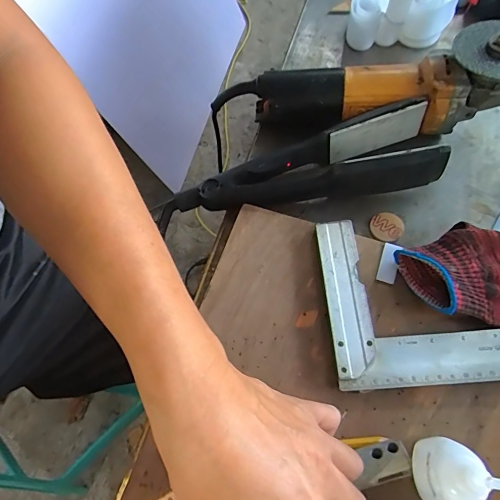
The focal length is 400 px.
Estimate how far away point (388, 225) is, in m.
0.403
